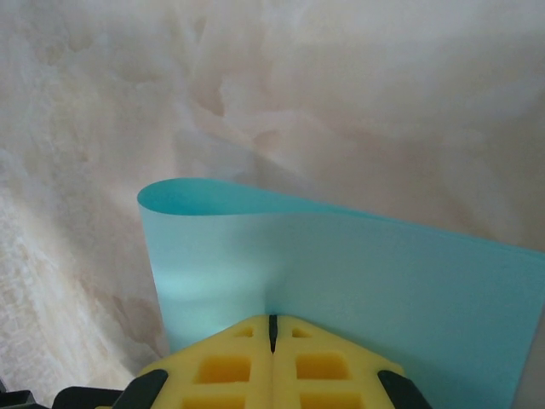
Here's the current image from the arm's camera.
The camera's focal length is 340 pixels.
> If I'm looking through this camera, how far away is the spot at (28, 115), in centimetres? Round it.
approximately 17 centimetres
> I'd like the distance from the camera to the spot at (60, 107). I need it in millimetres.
approximately 147 millimetres
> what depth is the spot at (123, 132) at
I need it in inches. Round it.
approximately 5 inches
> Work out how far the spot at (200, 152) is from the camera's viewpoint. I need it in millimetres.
approximately 98 millimetres
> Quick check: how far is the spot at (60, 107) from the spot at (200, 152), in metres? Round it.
approximately 0.09 metres
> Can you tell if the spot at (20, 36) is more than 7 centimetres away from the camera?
yes
